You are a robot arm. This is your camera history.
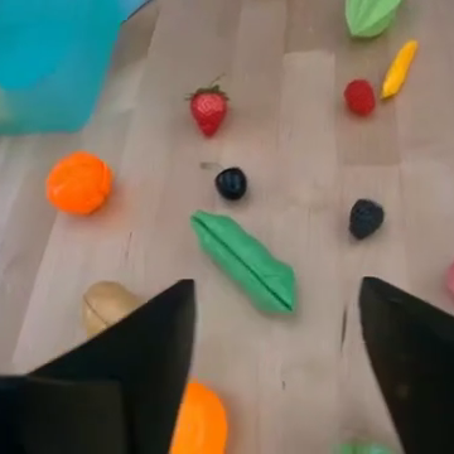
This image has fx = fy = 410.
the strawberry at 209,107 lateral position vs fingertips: Left: 30 mm.
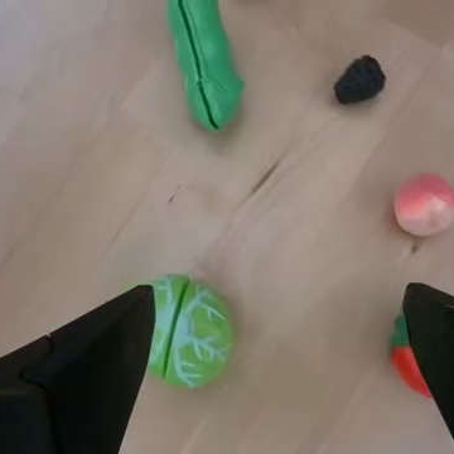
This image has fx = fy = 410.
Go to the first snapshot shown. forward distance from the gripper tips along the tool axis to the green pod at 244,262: 144 mm.
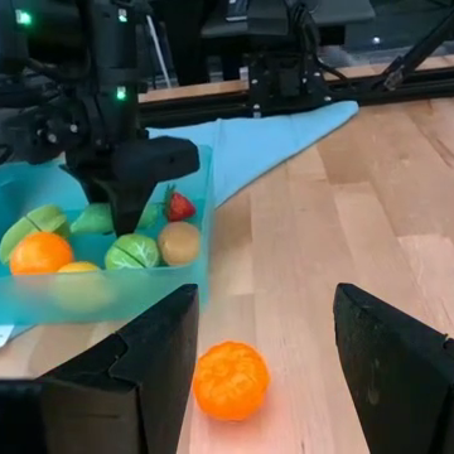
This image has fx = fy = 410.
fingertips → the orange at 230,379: 164 mm.
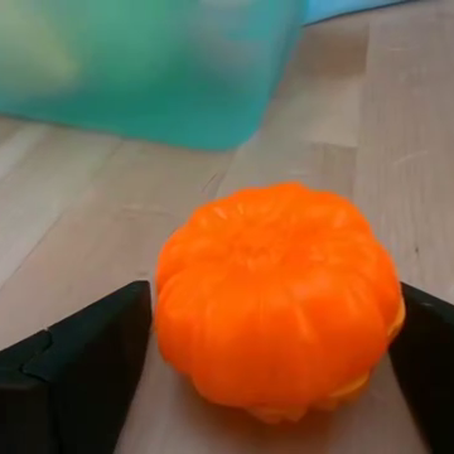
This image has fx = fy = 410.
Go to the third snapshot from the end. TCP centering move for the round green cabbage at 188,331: Left: 29 mm, down: 44 mm.
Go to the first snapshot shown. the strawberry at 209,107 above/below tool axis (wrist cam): Up: 36 mm.
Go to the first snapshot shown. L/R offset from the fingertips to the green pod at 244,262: Left: 2 mm.
